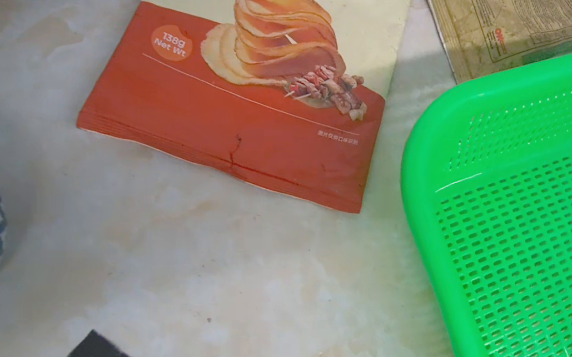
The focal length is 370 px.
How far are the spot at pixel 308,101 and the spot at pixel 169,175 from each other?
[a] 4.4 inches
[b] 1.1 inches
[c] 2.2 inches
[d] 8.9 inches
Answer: a
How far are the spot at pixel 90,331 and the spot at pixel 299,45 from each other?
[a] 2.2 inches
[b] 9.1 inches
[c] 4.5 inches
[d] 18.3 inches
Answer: b
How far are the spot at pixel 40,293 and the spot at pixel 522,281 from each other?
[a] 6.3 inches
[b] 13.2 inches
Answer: b
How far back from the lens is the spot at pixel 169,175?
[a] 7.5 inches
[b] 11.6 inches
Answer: b
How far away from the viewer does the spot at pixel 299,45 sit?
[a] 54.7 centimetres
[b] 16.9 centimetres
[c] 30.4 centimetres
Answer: c
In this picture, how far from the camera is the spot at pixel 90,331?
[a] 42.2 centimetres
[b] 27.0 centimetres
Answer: b
